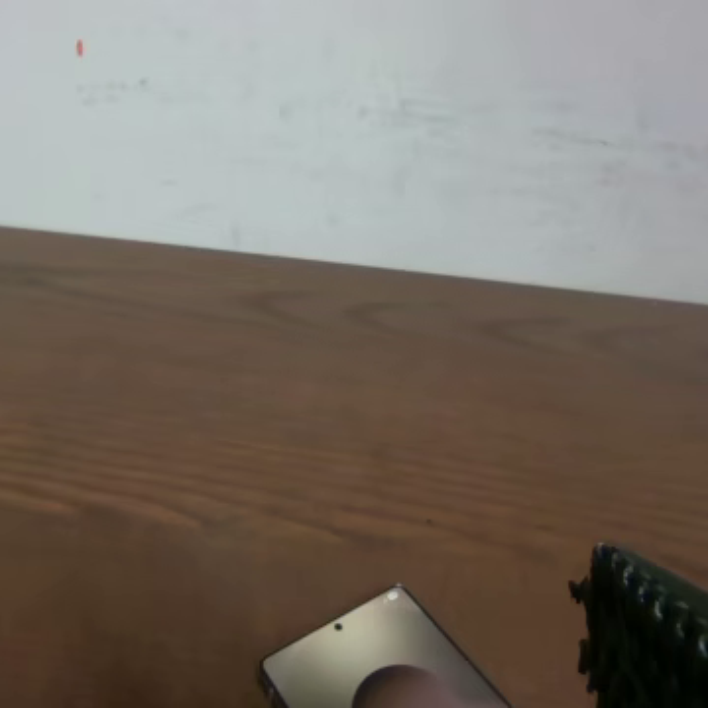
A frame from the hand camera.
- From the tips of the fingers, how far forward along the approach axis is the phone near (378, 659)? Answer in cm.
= 10.5
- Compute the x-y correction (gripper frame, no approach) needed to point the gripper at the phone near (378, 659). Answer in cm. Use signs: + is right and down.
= [+3.8, +15.0]
